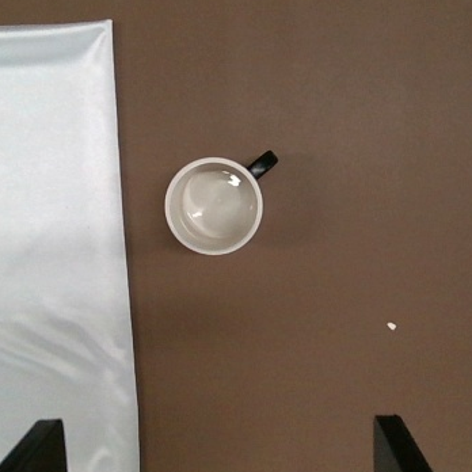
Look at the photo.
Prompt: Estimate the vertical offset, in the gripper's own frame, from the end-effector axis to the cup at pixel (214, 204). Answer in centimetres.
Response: 4.3 cm up

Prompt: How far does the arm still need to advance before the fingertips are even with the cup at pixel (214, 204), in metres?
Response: about 0.436 m

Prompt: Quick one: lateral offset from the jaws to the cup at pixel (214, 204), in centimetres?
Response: 3.1 cm to the left

